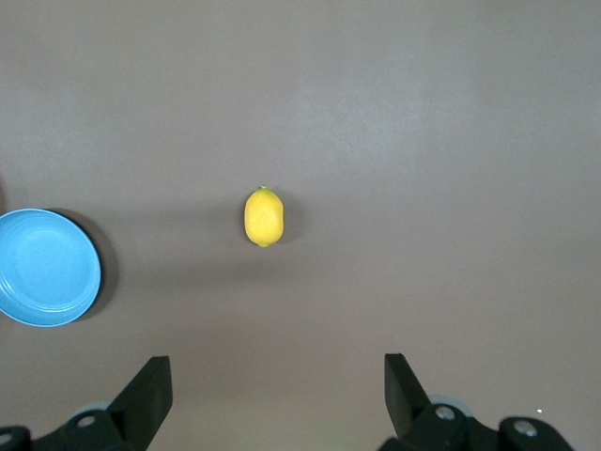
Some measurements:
Which of the image's two halves, right or left, should you print if you want the blue plate located at [49, 258] out of the print?
right
If you read the photo like a line of Hebrew text, does the blue plate located at [49, 258] come before or after the middle?
after
